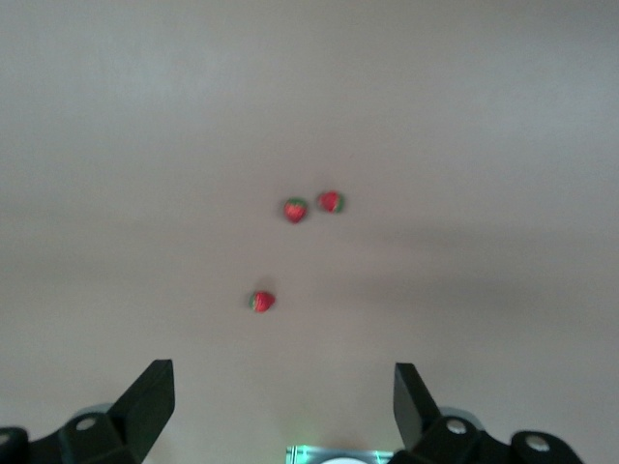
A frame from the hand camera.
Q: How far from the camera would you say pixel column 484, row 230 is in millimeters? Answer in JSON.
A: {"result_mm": 560}
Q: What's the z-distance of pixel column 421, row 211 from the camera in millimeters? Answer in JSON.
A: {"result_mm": 553}
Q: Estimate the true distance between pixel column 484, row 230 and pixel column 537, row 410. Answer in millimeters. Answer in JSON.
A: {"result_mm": 348}
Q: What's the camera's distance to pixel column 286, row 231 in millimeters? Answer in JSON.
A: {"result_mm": 562}
